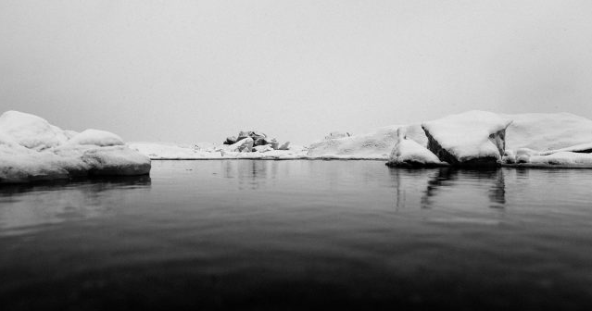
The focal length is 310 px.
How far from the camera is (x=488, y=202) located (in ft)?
18.4

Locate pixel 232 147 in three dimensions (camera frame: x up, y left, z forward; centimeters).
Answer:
(179, 1487, 7186)

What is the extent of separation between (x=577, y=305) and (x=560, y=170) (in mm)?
19970

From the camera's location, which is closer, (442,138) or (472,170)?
(472,170)

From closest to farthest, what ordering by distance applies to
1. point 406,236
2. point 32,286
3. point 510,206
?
point 32,286 < point 406,236 < point 510,206

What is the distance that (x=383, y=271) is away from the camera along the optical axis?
2.26 meters

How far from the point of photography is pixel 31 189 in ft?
24.7

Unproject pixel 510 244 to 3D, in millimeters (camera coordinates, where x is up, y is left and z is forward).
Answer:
(-862, -2069, 2938)

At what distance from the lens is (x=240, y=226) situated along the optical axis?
12.6 ft

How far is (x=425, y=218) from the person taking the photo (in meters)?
4.16

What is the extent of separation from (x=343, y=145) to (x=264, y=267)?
54.5 m

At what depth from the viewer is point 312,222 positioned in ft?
13.3

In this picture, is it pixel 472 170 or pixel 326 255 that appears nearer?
pixel 326 255

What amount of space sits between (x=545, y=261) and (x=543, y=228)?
1.51 meters

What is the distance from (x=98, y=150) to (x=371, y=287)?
12313 millimetres

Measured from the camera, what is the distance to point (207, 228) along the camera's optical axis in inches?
147

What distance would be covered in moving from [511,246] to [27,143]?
18.8 meters

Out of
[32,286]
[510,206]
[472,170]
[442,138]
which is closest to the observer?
[32,286]

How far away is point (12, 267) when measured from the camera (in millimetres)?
2323

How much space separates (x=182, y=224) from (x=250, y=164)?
2569 cm

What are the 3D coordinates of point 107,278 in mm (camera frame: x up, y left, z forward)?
(-861, 1318, 2151)

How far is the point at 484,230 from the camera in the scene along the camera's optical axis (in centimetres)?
348
